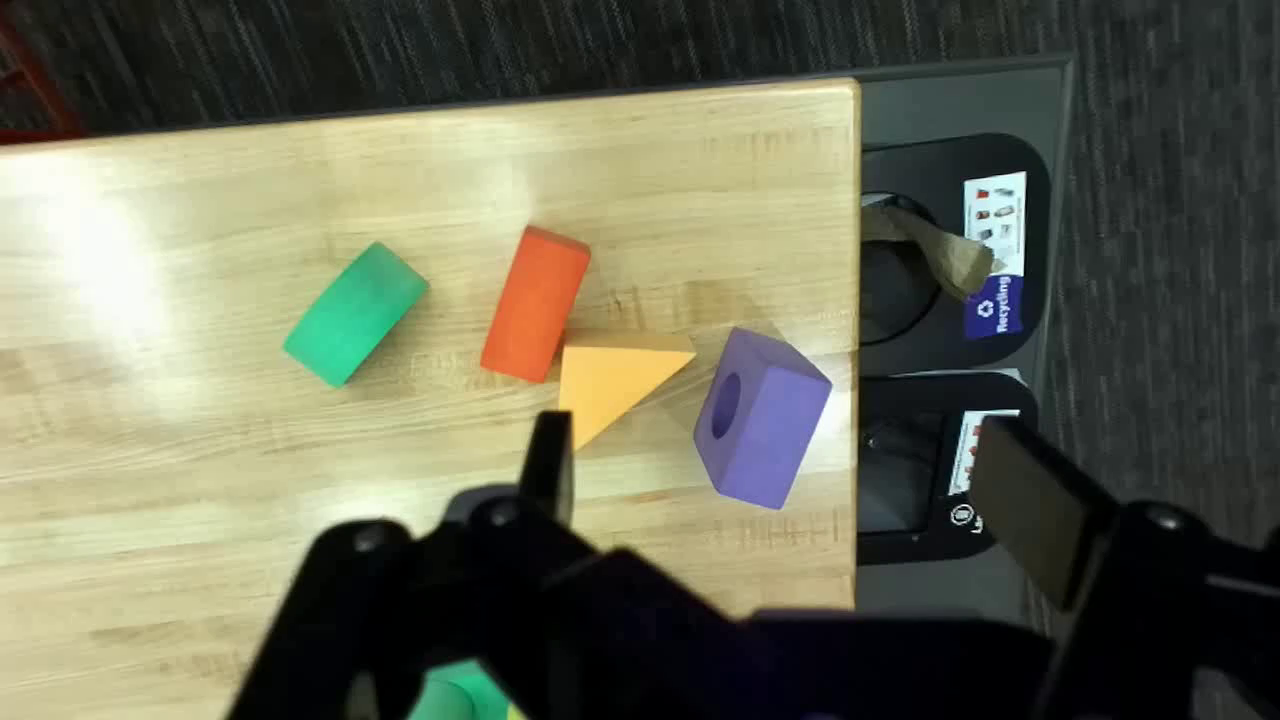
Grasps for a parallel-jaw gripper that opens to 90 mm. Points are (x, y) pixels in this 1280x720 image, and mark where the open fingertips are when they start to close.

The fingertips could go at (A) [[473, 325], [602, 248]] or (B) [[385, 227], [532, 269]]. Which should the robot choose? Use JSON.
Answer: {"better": "A", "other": "finger_hits_object"}

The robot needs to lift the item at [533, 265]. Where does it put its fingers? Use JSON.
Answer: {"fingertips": [[462, 278], [610, 306]]}

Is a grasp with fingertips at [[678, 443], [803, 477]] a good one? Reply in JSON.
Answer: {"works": true}

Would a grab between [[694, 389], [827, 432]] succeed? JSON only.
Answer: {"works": true}

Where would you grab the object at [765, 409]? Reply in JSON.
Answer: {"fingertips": [[687, 403], [825, 442]]}

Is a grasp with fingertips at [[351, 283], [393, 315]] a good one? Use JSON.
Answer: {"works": false, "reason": "too_narrow"}

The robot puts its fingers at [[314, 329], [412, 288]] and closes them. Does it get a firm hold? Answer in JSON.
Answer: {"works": false, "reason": "too_narrow"}

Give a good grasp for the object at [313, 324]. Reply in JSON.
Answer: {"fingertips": [[318, 273], [406, 343]]}

